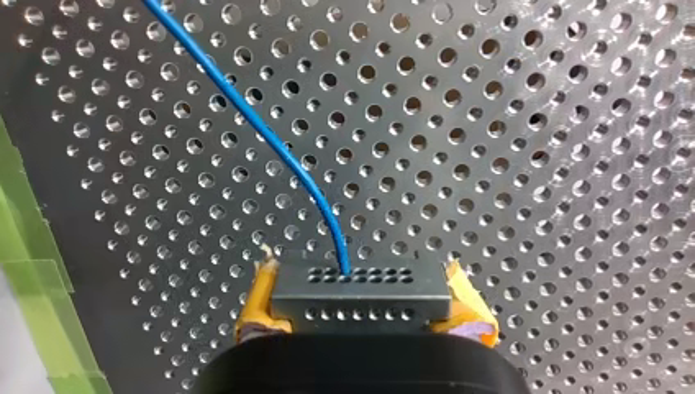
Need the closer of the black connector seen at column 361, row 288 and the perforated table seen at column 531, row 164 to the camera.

The black connector.

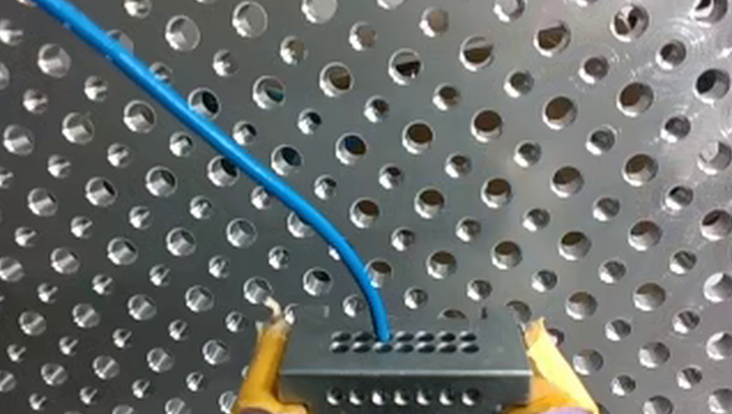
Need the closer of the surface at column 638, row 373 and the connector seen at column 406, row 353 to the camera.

The connector seen at column 406, row 353.

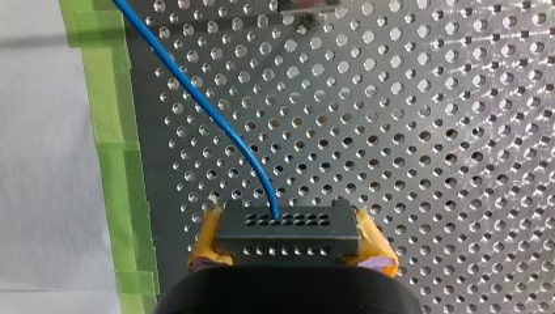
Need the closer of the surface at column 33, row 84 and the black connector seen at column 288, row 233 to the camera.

The black connector seen at column 288, row 233.

